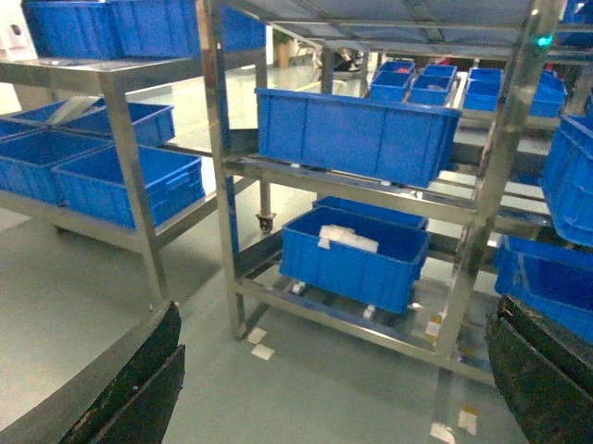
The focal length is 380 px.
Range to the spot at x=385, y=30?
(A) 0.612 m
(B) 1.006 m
B
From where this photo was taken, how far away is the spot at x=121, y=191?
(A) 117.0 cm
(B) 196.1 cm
A
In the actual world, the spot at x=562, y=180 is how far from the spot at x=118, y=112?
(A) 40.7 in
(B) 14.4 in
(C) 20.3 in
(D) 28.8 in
A
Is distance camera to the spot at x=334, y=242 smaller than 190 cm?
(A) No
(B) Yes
B
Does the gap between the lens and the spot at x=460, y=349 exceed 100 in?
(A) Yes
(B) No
B
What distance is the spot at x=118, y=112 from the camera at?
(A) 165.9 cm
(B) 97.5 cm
B
